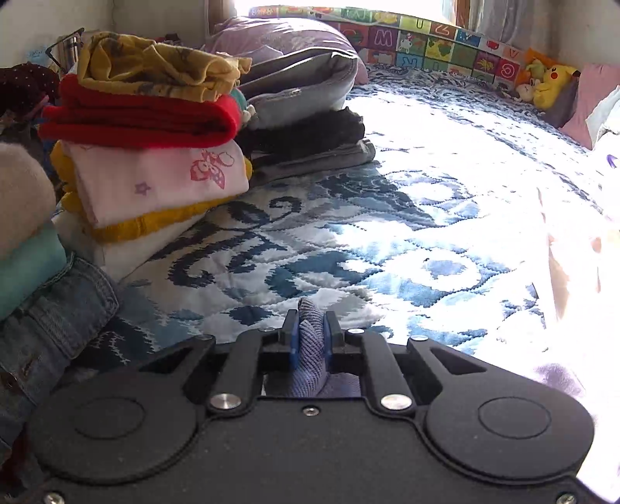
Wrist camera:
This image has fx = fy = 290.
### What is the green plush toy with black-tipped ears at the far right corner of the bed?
The plush toy is yellow, not green.

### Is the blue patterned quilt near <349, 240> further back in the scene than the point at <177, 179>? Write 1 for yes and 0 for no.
1

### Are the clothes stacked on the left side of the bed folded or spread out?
Folded

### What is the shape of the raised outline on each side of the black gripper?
Round

